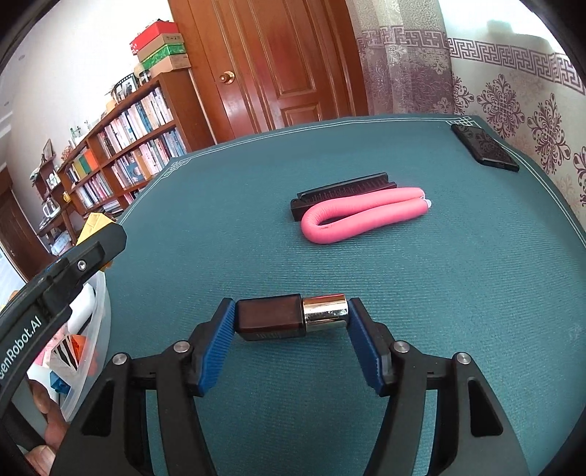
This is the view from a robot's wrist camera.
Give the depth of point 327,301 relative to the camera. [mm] about 111mm
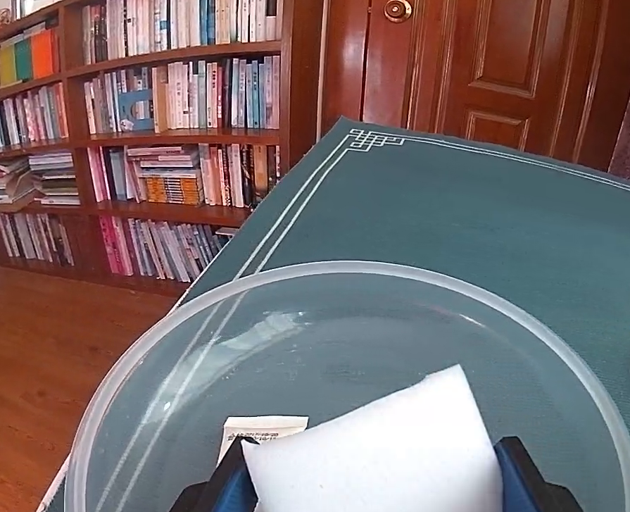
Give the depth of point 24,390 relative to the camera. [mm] about 1111mm
